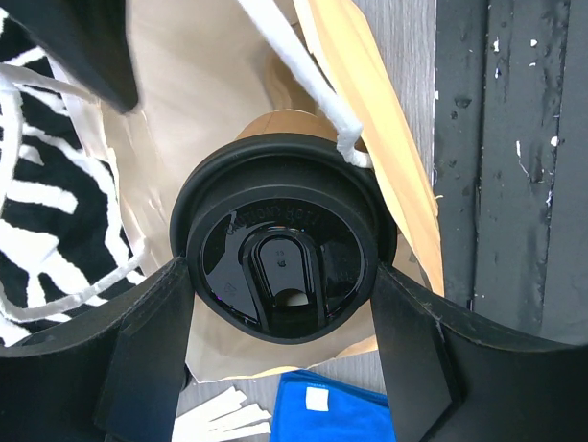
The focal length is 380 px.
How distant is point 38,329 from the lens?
46.4 centimetres

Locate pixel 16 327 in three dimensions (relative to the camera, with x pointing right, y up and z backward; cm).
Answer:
(-33.7, -12.9, -45.1)

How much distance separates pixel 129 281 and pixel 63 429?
48.1 cm

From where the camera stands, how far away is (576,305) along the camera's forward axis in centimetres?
34.5

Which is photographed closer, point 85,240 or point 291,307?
point 291,307

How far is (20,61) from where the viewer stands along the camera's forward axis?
1.299 ft

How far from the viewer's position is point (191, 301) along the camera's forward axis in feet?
0.427

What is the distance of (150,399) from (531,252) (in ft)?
1.205

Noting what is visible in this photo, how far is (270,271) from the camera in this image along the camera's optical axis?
14.3 cm

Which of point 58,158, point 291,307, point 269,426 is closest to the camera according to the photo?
point 291,307

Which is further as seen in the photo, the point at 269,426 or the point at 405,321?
the point at 269,426

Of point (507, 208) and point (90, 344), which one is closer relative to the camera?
point (90, 344)

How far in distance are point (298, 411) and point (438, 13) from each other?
0.461 metres

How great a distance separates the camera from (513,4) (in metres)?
0.323

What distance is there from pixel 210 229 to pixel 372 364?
367 millimetres

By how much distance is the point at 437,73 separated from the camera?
14.08 inches

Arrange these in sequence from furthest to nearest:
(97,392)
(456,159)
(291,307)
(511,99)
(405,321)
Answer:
1. (456,159)
2. (511,99)
3. (291,307)
4. (405,321)
5. (97,392)

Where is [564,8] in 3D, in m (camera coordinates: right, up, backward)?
(0.223, 0.176, -0.310)

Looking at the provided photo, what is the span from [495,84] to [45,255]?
51.3cm

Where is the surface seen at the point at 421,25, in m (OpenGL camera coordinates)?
(0.120, 0.183, -0.351)

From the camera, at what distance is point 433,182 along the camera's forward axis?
37.7 centimetres

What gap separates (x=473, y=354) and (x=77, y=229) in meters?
0.492

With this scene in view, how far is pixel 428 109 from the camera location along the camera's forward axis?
364 mm
